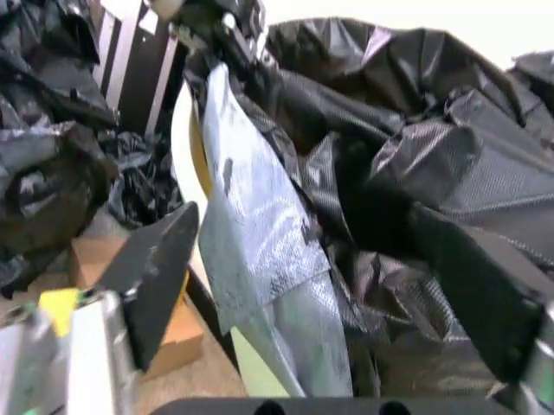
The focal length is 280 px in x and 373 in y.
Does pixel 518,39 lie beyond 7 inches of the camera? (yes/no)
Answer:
Yes
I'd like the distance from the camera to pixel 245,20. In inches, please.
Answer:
9 inches
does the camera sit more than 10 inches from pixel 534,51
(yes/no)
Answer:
Yes
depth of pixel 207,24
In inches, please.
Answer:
9 inches
